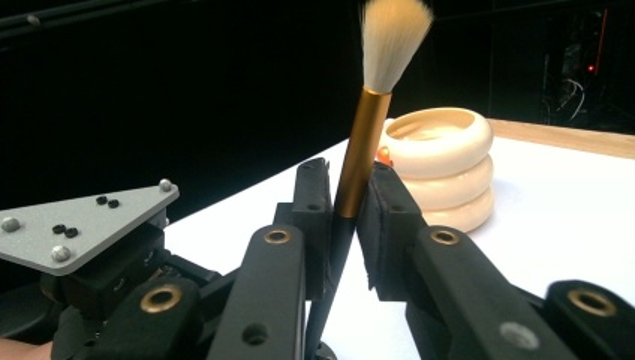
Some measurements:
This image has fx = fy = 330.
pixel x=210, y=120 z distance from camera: 85.0 centimetres
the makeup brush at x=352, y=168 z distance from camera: 9.1 centimetres
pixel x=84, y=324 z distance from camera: 14.9 centimetres
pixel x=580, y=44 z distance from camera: 154.7 centimetres
